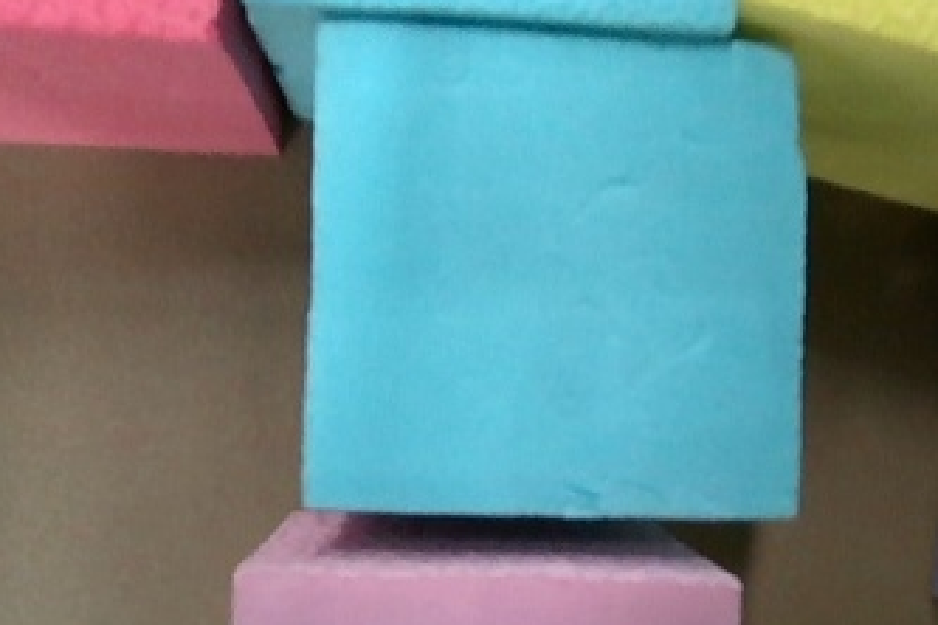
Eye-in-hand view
Find the true width of the blue block near <556, 319>. -> Probably around 58 millimeters.
